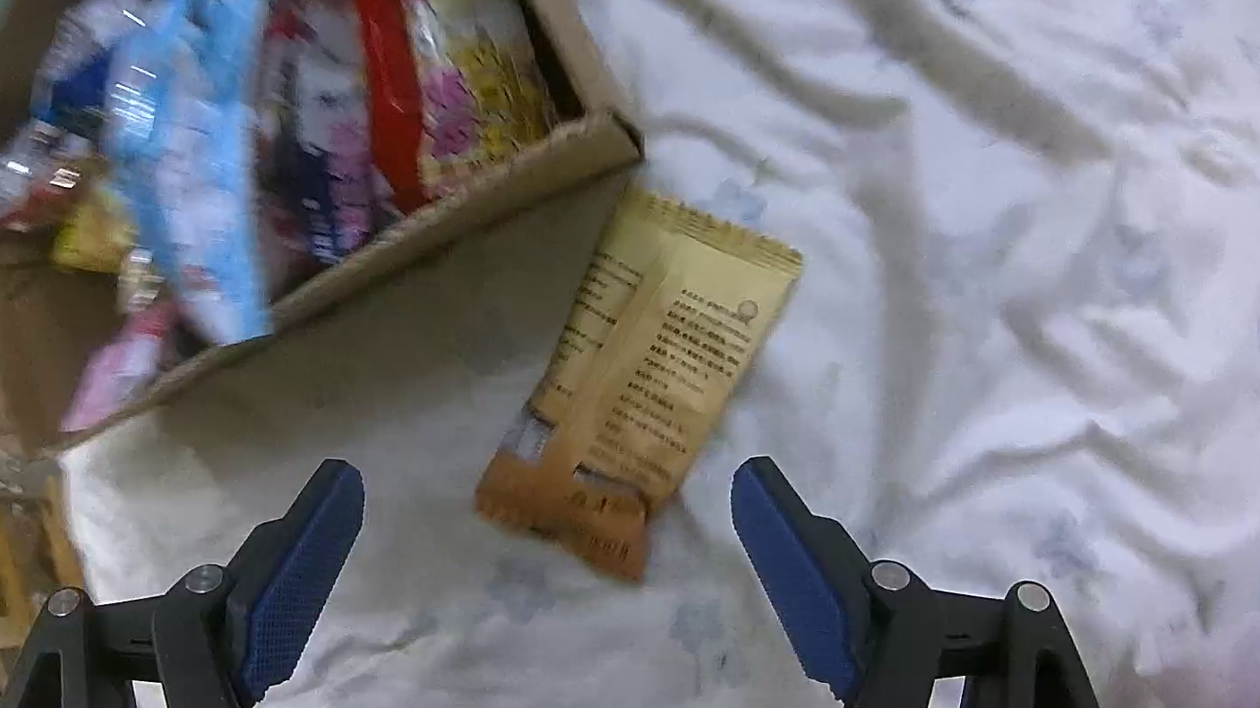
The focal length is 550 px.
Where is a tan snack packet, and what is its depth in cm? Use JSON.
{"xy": [651, 387], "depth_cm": 14.2}
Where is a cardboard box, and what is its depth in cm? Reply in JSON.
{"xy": [457, 210], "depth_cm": 9.9}
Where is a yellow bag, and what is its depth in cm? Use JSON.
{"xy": [472, 29], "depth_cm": 11.9}
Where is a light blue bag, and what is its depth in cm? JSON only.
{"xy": [194, 100], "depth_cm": 10.4}
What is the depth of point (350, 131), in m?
0.14
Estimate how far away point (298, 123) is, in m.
0.13
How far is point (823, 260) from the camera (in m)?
0.14
